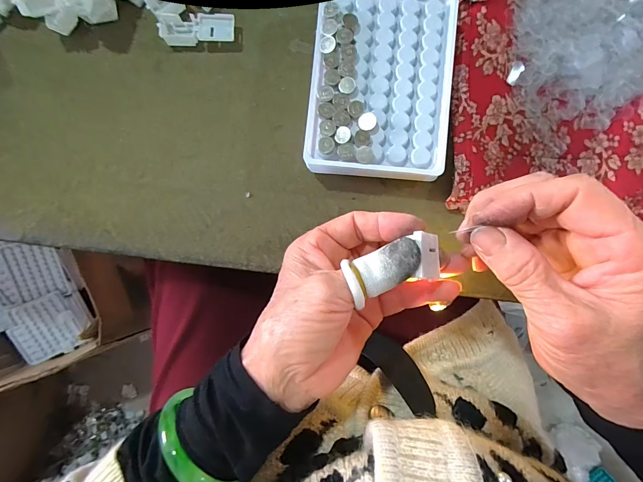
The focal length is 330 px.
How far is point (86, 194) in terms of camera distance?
252 mm

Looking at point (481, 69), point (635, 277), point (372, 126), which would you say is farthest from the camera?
point (481, 69)

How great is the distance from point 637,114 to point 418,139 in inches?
6.26

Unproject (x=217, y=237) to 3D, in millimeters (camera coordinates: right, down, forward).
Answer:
(-80, -3, 251)

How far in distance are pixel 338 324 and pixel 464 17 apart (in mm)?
246

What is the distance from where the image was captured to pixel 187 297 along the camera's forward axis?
30.1 cm

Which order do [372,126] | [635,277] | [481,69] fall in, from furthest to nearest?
[481,69] > [372,126] > [635,277]

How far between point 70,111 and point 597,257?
351 mm

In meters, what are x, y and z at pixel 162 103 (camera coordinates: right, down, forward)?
(-0.123, -0.106, 0.255)

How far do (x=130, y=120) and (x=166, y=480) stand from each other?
248 millimetres

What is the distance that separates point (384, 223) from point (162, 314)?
0.235 meters

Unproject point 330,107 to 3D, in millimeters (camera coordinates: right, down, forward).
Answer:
(6, -89, 223)

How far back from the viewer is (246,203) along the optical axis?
0.830ft

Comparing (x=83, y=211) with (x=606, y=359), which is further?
(x=83, y=211)

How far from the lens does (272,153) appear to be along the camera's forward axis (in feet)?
0.840

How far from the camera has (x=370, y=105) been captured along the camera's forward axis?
0.230 meters

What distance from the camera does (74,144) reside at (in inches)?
9.95

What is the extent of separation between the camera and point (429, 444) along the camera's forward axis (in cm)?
17.4

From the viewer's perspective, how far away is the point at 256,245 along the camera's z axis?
252 millimetres

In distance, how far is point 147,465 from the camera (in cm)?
19.6

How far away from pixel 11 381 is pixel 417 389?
0.814 m

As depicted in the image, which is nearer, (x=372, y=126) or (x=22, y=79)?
(x=372, y=126)

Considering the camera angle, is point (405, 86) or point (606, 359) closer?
point (606, 359)
